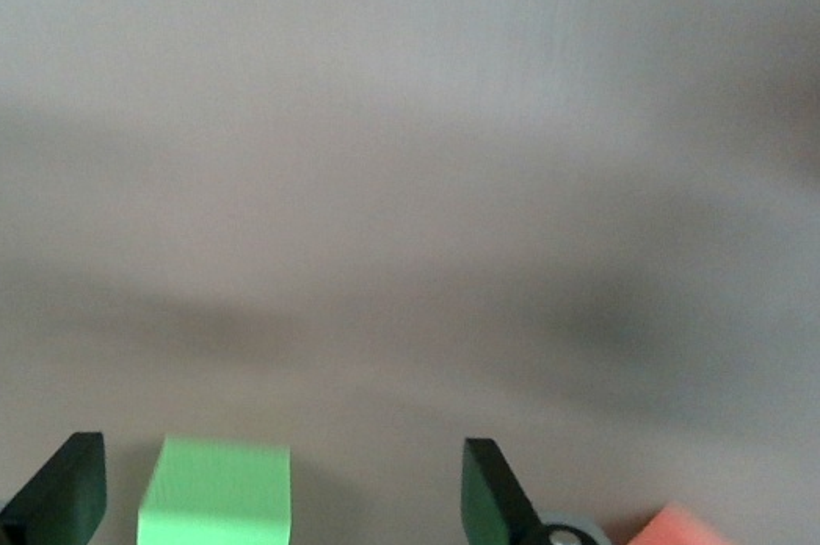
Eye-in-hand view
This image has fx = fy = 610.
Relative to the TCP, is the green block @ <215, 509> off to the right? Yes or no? no
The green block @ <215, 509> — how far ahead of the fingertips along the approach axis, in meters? Looks like 0.071 m.
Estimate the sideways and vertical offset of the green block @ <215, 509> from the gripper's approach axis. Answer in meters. It's 0.032 m to the left and 0.052 m down in the gripper's frame.
